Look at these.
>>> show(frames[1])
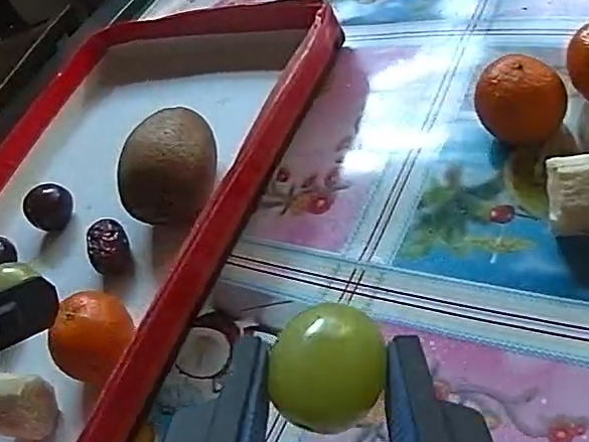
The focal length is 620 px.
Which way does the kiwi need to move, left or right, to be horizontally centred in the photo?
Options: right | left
right
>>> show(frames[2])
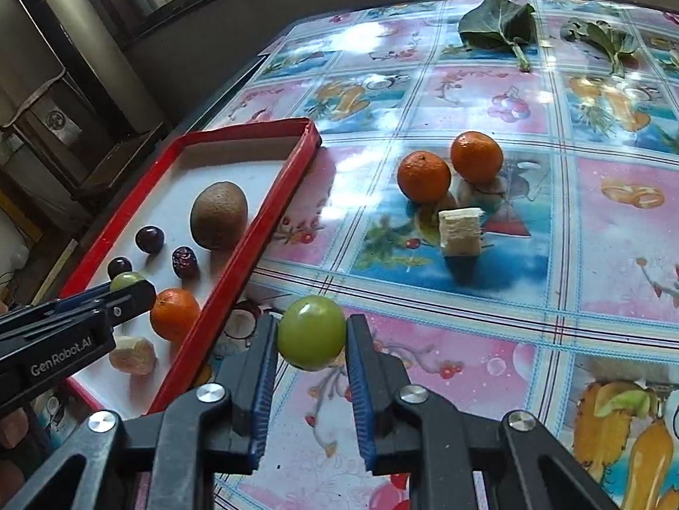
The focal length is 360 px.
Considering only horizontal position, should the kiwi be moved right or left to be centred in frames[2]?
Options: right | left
right
